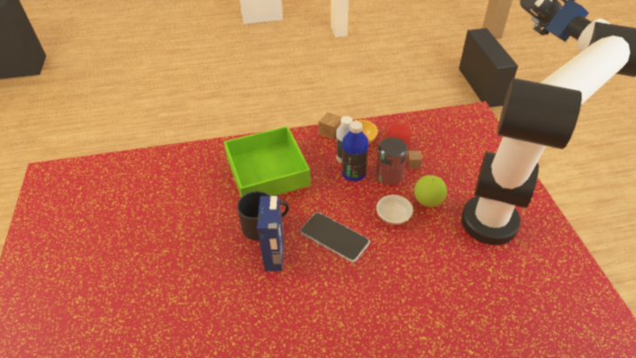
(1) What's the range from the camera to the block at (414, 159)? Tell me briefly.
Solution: Around 130 cm.
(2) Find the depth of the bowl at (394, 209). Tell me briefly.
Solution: Roughly 122 cm.
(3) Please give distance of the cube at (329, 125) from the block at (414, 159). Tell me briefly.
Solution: They're about 26 cm apart.
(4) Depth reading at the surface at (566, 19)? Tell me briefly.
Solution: Roughly 116 cm.
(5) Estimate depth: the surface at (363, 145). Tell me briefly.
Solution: About 122 cm.
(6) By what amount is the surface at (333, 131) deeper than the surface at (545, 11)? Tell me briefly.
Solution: The surface at (333, 131) sits 19 cm further back.
